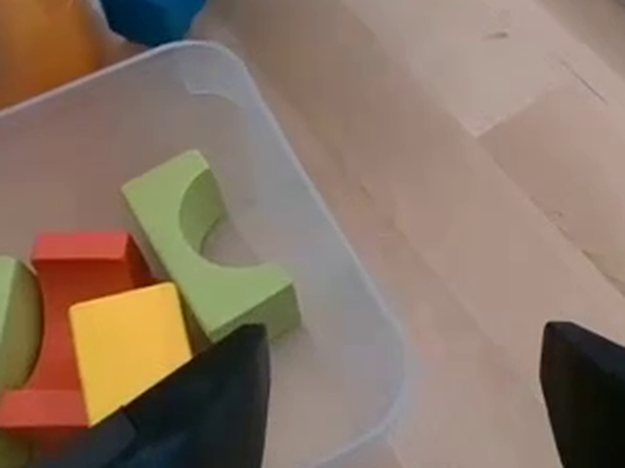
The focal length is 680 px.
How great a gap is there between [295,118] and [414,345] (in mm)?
106

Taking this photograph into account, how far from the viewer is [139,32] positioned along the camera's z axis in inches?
11.18

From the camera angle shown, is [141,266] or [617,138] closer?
[141,266]

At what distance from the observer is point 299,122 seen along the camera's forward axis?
0.898 ft

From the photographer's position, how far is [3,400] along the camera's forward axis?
0.650ft

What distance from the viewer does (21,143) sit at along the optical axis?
229 millimetres

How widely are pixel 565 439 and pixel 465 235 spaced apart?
0.148 m

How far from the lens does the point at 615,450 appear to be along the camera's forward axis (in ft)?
0.274

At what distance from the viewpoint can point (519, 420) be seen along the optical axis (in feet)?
0.686

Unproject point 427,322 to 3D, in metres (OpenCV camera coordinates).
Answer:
(0.039, 0.030, 0.228)

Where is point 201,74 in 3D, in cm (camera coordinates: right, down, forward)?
(-3.6, -5.3, 22.8)

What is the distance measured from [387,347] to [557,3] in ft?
0.581

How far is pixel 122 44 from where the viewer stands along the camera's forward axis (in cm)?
29.7

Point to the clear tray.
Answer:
(354,329)

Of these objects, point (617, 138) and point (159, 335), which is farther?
point (617, 138)

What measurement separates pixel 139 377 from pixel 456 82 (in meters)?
0.173

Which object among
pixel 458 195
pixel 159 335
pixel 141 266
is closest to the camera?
pixel 159 335

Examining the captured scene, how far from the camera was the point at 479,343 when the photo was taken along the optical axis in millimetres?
222
